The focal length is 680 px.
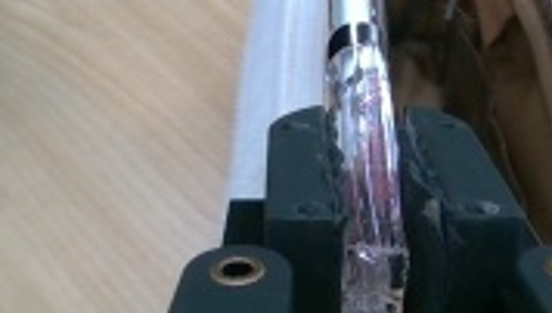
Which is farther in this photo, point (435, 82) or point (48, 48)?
point (48, 48)

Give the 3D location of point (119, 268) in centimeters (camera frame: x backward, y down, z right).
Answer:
(-26.6, 4.3, -6.0)

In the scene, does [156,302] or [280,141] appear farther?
[156,302]

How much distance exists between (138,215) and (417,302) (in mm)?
210

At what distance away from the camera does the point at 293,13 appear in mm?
188

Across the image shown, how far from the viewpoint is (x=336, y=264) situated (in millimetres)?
77

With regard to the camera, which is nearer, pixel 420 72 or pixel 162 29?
pixel 420 72

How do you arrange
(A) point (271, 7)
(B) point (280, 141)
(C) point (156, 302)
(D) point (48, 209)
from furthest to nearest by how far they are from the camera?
(D) point (48, 209) > (C) point (156, 302) > (A) point (271, 7) > (B) point (280, 141)

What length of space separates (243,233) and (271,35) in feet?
0.381

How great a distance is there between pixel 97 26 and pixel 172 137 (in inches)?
3.98

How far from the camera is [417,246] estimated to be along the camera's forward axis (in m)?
0.085

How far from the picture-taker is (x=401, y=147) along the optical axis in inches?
3.70

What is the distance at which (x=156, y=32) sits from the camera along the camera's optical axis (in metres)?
0.360

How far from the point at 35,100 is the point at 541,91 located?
243 mm

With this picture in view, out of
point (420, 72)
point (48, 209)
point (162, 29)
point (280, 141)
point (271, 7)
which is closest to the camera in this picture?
point (280, 141)

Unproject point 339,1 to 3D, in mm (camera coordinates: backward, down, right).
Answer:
(-112, -26, 11)

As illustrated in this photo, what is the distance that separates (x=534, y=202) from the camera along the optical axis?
0.601 feet

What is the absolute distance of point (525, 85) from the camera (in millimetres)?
194

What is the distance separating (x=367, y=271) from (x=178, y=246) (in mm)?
189

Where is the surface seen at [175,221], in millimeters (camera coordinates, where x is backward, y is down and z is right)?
(-277, 26, -40)

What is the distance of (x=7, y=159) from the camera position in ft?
1.016

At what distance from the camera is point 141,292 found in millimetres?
258
